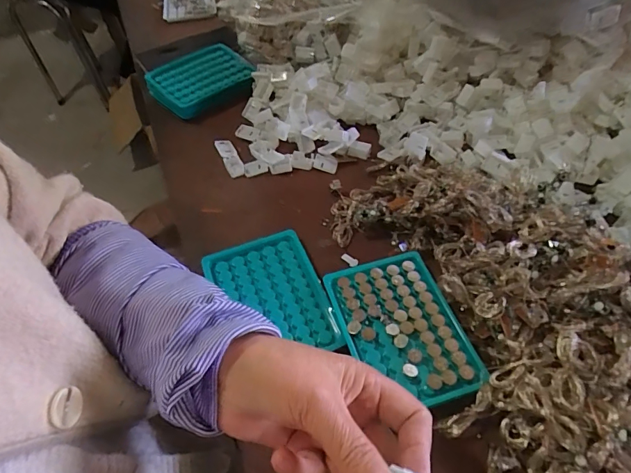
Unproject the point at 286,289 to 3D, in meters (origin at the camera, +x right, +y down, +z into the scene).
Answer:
(-0.027, 0.049, 0.383)

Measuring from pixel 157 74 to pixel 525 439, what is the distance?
0.61 meters

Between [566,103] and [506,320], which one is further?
[566,103]

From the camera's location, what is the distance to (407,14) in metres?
0.56

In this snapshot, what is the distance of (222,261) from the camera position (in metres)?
0.40

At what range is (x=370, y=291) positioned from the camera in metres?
0.37

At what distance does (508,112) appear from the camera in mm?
507

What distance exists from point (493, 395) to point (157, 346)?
23.5 cm

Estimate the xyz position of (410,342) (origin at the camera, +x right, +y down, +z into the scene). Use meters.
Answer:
(0.077, 0.086, 0.335)

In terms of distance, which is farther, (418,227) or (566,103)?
(566,103)

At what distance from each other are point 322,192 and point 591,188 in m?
0.30

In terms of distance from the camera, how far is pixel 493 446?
0.30 meters

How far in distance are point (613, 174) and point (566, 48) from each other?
0.550 feet

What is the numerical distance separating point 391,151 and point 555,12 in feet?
0.77

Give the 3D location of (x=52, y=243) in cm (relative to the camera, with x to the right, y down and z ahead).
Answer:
(-20.4, 0.5, 31.9)

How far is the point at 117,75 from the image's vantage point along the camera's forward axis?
1.92 meters

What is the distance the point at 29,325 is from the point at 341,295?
22.9 cm

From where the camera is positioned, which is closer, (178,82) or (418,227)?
(418,227)

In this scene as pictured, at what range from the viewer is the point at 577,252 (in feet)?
1.17

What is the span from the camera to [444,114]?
1.720ft

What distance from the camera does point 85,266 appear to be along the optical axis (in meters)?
0.30

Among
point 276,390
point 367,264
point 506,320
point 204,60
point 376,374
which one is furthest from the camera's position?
point 204,60

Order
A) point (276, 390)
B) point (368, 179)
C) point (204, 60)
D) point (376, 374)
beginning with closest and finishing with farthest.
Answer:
point (276, 390) → point (376, 374) → point (368, 179) → point (204, 60)
